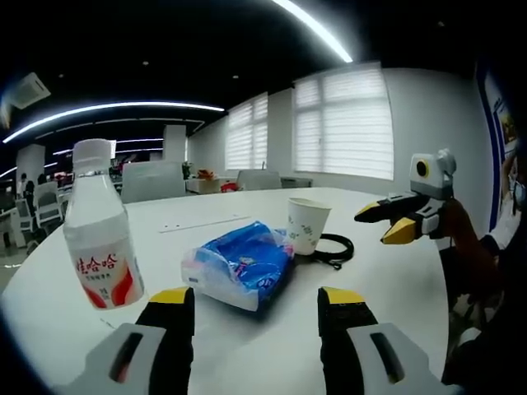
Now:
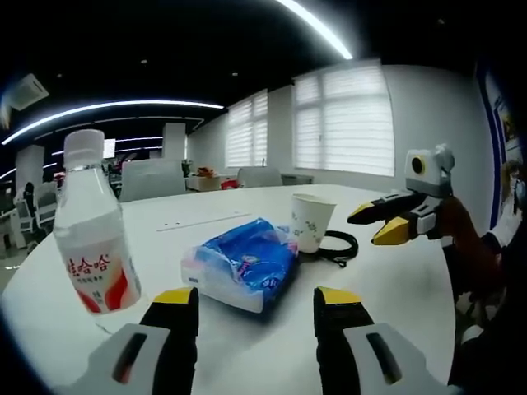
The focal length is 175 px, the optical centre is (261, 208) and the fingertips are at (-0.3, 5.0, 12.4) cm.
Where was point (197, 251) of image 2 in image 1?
[196, 252]
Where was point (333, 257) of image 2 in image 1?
[328, 260]
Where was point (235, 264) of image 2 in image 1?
[232, 265]
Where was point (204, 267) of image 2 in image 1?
[203, 267]
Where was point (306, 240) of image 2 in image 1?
[302, 243]
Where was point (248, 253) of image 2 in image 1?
[245, 255]
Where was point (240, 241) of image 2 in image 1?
[237, 243]
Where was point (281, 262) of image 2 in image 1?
[276, 263]
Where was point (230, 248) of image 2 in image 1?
[228, 250]
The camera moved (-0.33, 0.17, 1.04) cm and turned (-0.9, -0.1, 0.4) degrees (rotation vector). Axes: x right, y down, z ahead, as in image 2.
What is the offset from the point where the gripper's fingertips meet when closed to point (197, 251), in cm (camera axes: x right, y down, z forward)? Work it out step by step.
Match in image 1: (196, 252)
Lens distortion: small
With the camera's turn undone = (196, 252) rotated by (0.9, 0.1, -0.4) degrees = (197, 250)
Disparity in y = 250 − 251 = -1 px, too small to triangulate
Estimated depth ≈ 15.8 cm
Right of the camera ≈ -6.2 cm
Down from the camera ≈ 4.1 cm
Offset = (right, down, depth) − fingertips = (-6.2, 4.1, 15.8) − (-0.3, 5.0, 12.4) = (-5.9, -0.9, 3.4) cm
If I closed now, would that point be between the fingertips? no
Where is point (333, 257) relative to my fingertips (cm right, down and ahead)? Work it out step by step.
Match in image 1: (328, 260)
Lens distortion: small
With the camera's turn undone = (328, 260) rotated by (0.9, 0.1, -0.4) degrees = (328, 257)
Disparity in x = 328 − 333 = -5 px, too small to triangulate
Estimated depth ≈ 26.8 cm
Right of the camera ≈ 12.1 cm
Down from the camera ≈ 8.3 cm
Offset = (right, down, depth) − fingertips = (12.1, 8.3, 26.8) − (-0.3, 5.0, 12.4) = (12.4, 3.3, 14.4) cm
If I closed now, would that point be between the fingertips? no
